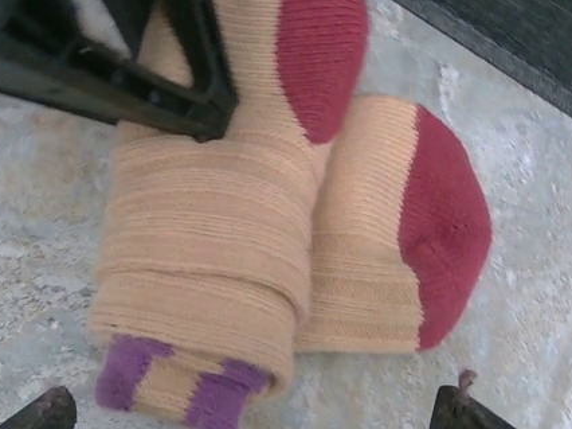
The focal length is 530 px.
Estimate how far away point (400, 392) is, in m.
0.15
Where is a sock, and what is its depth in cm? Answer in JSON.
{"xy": [203, 272], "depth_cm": 11.3}
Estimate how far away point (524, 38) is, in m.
0.19
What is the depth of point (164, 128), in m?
0.12
